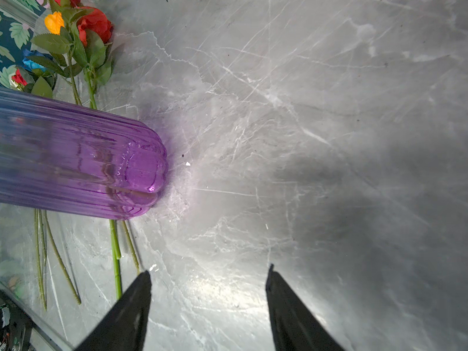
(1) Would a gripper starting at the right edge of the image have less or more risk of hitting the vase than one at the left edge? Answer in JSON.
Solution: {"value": "less"}
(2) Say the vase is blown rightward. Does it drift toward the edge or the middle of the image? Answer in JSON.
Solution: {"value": "the middle"}
